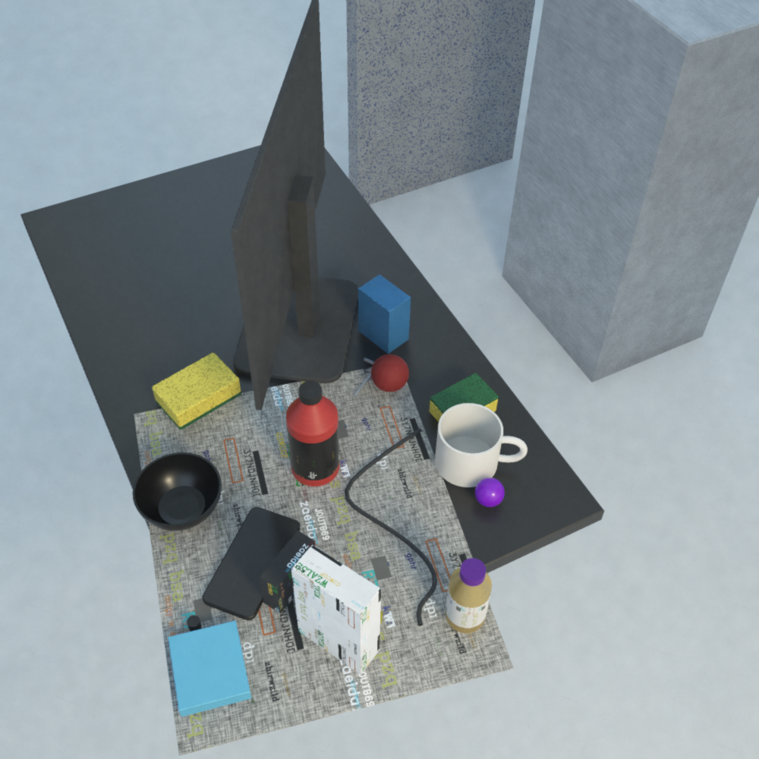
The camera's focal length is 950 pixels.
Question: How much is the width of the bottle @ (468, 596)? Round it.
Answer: ~0.05 meters

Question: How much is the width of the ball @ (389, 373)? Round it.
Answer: ~0.05 meters

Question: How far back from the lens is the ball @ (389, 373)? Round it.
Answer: ~1.39 meters

